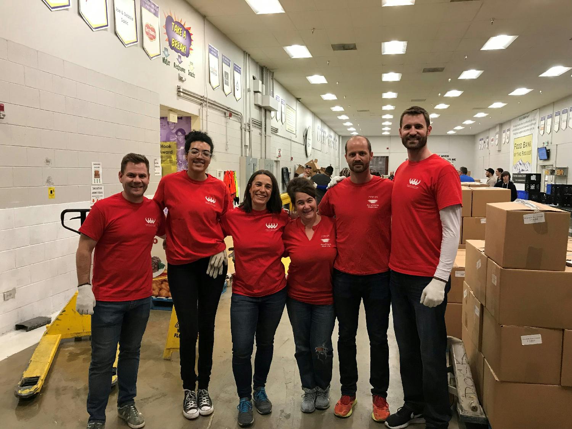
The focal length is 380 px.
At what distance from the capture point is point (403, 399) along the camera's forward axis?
8.36 ft

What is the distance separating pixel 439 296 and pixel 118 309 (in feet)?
5.44

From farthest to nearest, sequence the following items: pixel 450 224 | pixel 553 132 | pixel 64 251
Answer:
pixel 553 132 → pixel 64 251 → pixel 450 224

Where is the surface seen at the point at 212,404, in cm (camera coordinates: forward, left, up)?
(241, 47, -122)

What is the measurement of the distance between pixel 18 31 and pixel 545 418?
4.65 meters

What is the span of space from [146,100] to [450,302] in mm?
4262

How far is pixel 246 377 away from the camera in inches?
87.8

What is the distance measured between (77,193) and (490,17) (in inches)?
263

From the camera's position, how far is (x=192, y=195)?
2.25 metres

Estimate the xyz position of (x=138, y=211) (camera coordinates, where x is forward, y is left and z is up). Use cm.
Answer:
(209, 81, 1)

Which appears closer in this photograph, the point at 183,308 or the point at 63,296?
the point at 183,308

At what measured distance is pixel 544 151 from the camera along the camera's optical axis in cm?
1345

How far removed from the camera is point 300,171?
10789mm

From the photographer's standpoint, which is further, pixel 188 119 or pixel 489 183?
pixel 489 183

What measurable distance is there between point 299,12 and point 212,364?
5.60m

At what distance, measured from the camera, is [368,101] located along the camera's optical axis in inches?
522

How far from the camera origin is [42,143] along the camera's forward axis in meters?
3.50

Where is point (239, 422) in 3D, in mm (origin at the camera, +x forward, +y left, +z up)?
(2197, 269, -1211)

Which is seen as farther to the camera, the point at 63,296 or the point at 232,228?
the point at 63,296

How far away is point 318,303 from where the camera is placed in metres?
2.22

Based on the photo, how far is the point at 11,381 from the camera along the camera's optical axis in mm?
2691

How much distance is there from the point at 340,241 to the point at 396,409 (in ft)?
3.85

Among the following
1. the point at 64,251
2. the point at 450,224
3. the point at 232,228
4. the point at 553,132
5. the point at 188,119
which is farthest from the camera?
the point at 553,132
